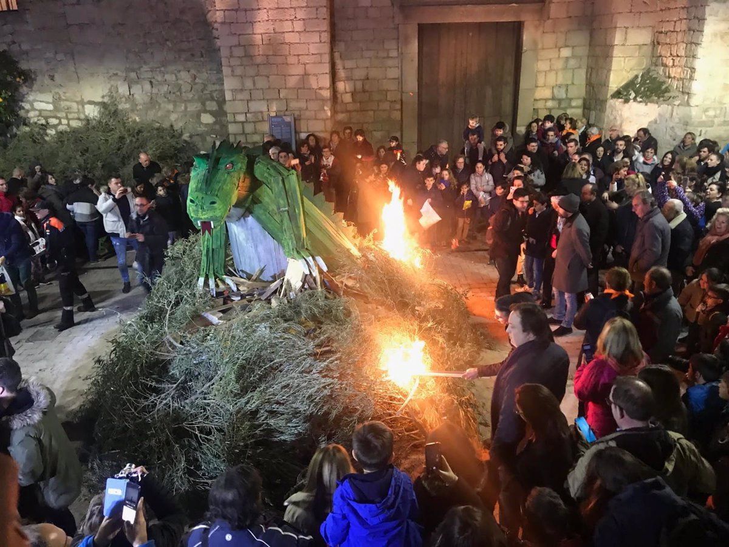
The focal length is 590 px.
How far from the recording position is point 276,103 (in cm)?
1156

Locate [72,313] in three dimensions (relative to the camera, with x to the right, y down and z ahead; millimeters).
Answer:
(-3604, 491, 7344)

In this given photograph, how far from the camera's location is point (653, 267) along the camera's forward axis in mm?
4984

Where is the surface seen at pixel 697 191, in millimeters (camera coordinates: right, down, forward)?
(4718, -1159, 8438)

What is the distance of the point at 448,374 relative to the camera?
13.7 ft

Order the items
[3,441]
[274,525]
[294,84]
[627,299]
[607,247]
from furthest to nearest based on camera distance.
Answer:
1. [294,84]
2. [607,247]
3. [627,299]
4. [3,441]
5. [274,525]

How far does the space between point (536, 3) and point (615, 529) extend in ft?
38.8

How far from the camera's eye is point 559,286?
6715mm

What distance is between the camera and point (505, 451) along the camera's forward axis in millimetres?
3486

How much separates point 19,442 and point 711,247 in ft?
20.7

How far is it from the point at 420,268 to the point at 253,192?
2271 mm

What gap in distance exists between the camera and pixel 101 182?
468 inches

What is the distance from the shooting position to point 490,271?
28.2 feet

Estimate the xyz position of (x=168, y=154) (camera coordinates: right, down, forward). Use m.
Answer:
(-4.11, -2.51, 12.48)

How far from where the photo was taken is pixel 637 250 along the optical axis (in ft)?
21.0

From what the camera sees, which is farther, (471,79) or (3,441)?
(471,79)

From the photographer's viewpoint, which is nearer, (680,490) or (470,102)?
(680,490)

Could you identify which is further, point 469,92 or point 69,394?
point 469,92

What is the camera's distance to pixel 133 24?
12.2m

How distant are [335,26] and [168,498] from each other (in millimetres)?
11199

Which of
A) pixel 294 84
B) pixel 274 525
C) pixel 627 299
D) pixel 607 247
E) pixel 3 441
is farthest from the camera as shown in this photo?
pixel 294 84

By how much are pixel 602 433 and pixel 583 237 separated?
2946 millimetres

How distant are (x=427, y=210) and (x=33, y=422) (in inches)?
251
